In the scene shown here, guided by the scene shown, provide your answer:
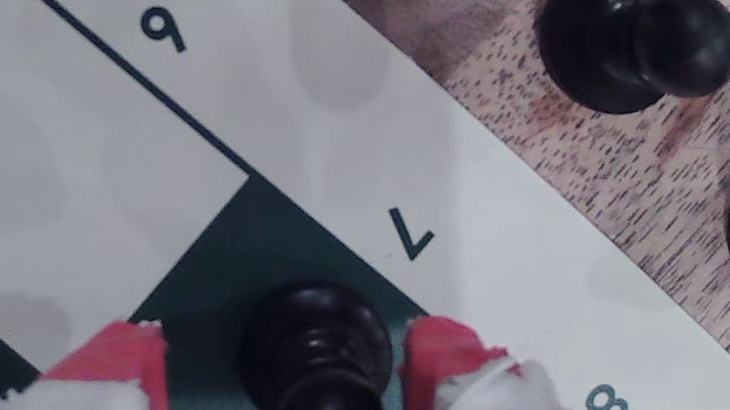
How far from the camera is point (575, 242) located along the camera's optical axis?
0.132m

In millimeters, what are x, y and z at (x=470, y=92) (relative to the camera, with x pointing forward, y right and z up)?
(130, 13, 14)

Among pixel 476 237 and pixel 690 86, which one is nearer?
pixel 690 86

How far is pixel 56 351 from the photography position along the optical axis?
128 millimetres

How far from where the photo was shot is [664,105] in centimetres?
13.2

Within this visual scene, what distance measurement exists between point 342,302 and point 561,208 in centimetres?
3.0

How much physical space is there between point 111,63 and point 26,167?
0.054 feet

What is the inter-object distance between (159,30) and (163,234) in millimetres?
24

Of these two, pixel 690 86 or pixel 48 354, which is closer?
pixel 690 86

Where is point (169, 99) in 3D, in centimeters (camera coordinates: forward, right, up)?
(12.5, -2.3, 1.2)

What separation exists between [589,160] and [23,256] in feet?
0.232

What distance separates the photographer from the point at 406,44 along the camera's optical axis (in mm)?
128

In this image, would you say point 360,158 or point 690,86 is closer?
point 690,86

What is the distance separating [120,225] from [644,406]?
7.2cm

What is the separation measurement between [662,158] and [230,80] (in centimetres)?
5.5

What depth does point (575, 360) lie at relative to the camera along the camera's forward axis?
0.444 feet

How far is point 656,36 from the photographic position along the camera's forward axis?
104mm

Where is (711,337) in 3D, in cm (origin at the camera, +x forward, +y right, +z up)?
(13.7, 4.7, -1.8)

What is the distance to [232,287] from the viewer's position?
12.9 cm

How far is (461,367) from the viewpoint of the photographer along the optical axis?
103mm

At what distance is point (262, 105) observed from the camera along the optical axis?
12.6 cm
